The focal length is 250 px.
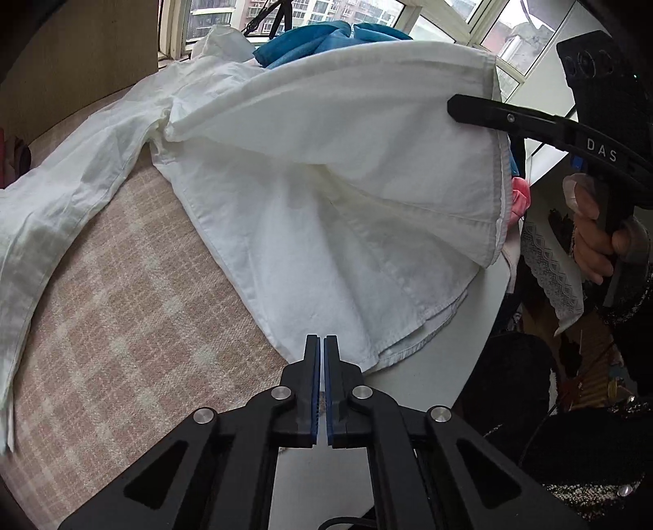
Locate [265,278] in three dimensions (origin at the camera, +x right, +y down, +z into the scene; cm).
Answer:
(-3.2, 0.1, 13.8)

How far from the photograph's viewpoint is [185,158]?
15.7 centimetres

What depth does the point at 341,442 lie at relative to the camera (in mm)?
61

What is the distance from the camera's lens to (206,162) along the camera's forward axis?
0.157 meters

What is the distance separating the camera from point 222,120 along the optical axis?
13.9 centimetres

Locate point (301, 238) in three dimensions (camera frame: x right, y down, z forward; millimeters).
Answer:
(-13, -22, 146)

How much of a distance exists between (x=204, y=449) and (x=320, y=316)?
0.296 feet

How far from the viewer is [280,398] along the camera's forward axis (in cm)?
7.0

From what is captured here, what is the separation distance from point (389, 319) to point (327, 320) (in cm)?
3.9

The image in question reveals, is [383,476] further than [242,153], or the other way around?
[242,153]

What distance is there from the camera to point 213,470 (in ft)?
0.155

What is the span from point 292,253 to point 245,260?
1.09 inches

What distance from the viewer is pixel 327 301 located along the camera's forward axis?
132 mm

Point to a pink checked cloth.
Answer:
(122, 326)

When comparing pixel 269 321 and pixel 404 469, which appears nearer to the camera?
pixel 404 469

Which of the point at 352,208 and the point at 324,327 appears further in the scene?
the point at 352,208

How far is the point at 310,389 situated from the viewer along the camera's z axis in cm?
7.9

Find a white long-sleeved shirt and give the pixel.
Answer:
(326, 203)
